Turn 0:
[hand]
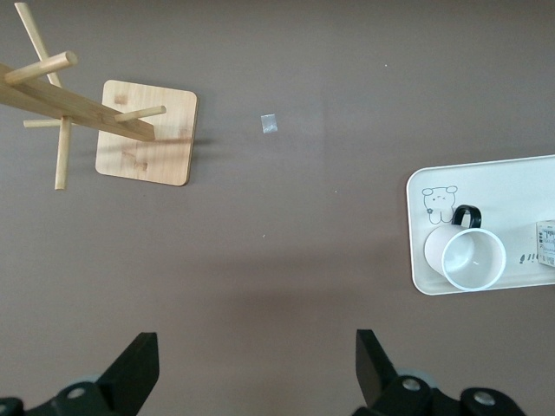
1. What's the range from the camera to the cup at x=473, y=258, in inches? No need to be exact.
23 inches
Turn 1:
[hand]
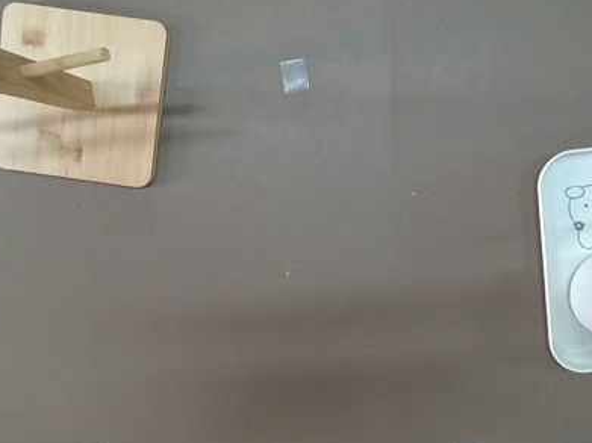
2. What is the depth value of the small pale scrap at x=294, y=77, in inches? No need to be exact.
22 inches
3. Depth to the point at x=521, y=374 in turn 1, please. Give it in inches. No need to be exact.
23 inches
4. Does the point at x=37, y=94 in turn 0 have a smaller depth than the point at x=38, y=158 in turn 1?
yes
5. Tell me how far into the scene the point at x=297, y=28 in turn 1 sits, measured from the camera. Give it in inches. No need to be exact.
22 inches
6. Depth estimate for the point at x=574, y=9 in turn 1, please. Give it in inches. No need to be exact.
21 inches
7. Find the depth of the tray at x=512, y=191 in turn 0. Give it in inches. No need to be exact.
22 inches
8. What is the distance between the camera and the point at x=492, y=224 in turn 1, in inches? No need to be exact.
22 inches
